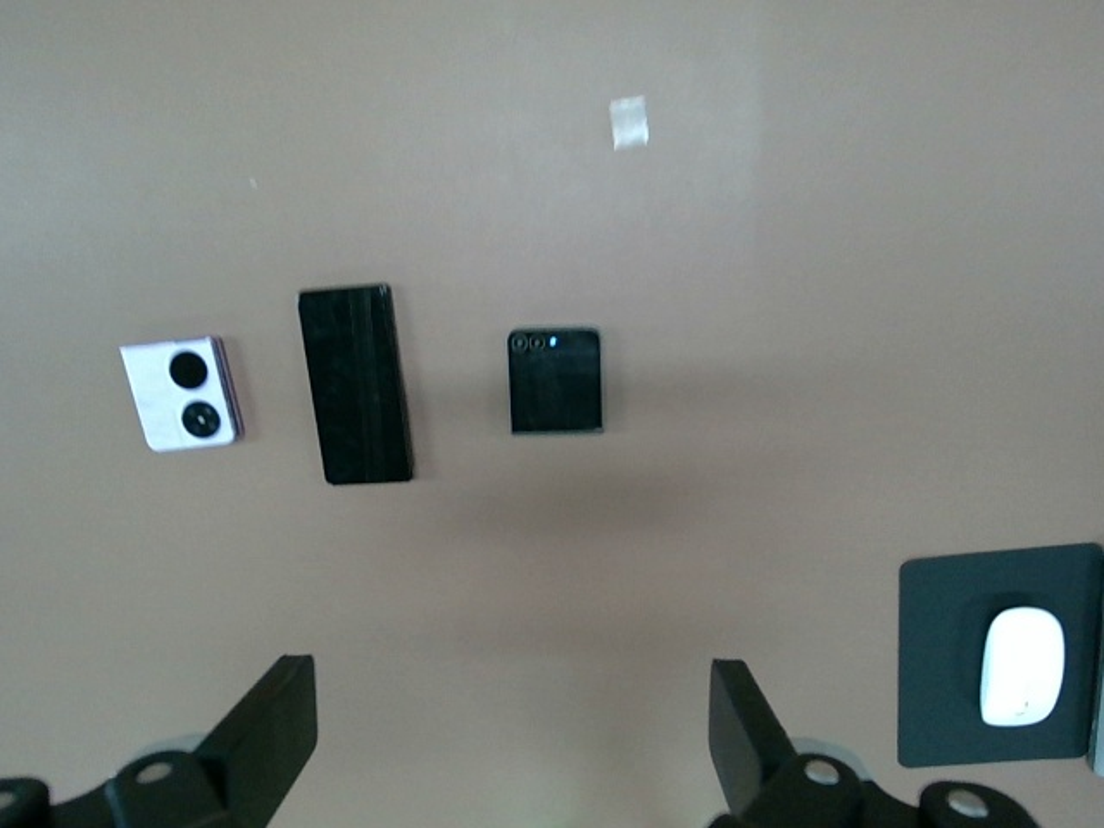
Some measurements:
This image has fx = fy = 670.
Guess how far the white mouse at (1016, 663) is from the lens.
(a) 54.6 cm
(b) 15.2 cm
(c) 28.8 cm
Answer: (a) 54.6 cm
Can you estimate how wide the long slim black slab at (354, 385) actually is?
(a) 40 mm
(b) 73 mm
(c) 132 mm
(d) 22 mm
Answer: (b) 73 mm
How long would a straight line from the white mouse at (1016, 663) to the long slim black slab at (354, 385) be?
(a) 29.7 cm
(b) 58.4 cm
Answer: (b) 58.4 cm
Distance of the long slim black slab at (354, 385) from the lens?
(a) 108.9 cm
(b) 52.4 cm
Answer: (b) 52.4 cm
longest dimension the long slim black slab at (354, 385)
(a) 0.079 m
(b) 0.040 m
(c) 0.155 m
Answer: (c) 0.155 m
